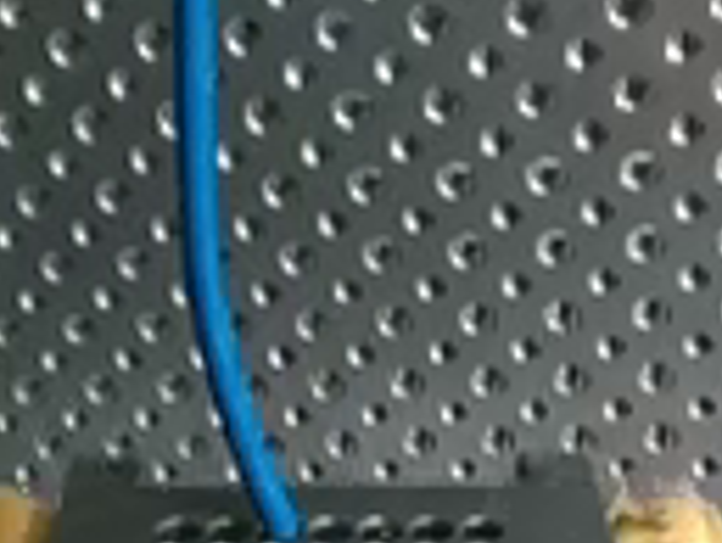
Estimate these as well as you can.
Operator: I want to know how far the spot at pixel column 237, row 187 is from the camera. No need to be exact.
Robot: 0.38 metres
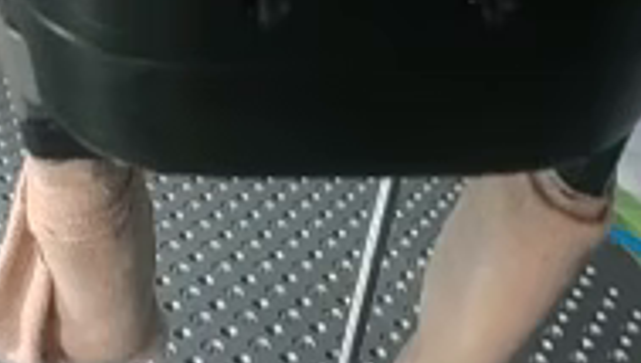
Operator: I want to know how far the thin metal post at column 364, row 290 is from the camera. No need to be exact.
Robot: 0.37 metres
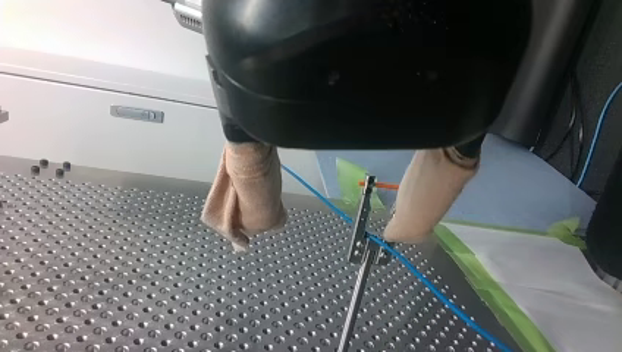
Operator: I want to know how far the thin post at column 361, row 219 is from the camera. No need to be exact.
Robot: 0.30 metres
